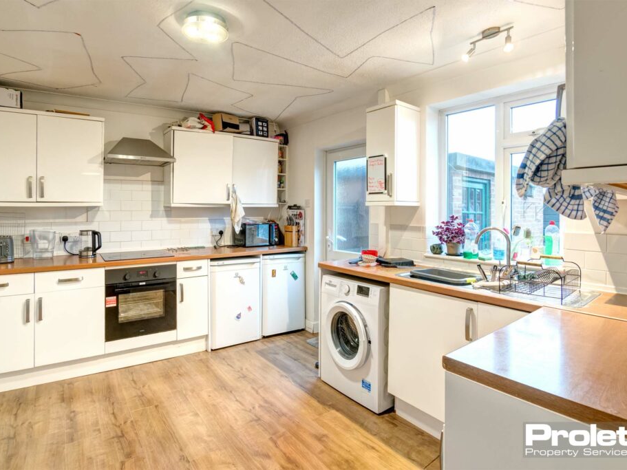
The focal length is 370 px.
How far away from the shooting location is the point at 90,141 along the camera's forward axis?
3.01 meters

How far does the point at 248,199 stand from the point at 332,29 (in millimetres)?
2130

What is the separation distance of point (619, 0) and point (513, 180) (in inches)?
74.1

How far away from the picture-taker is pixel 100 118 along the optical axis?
121 inches

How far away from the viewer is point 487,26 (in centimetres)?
202

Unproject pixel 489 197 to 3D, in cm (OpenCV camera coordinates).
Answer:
(125, -27, 267)

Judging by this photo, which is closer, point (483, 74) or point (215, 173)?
point (483, 74)

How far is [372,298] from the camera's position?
2365 mm

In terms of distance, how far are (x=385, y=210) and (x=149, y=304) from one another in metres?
2.15

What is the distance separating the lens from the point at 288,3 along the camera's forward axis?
180 cm

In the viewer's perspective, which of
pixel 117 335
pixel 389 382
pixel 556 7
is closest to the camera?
pixel 556 7

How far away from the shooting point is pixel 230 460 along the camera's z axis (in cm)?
191

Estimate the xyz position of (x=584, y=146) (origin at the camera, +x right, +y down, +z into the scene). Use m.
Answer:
(0.61, -0.20, 0.85)

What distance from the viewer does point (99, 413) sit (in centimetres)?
232

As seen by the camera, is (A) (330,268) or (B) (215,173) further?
(B) (215,173)

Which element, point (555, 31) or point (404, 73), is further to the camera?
point (404, 73)

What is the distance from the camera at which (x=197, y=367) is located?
119 inches

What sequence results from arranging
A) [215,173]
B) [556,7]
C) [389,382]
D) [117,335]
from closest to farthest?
[556,7], [389,382], [117,335], [215,173]

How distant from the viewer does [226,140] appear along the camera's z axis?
3.67 m

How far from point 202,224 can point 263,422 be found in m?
2.24

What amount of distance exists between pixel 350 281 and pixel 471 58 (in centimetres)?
164

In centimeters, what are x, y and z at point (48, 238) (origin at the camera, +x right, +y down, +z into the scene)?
(-227, 3, 307)

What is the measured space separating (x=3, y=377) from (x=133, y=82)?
7.86 ft
